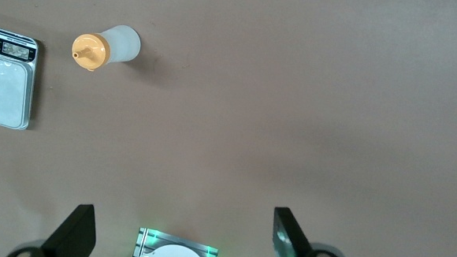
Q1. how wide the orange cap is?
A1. Just about 52mm.

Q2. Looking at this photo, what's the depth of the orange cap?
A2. Its depth is about 451mm.

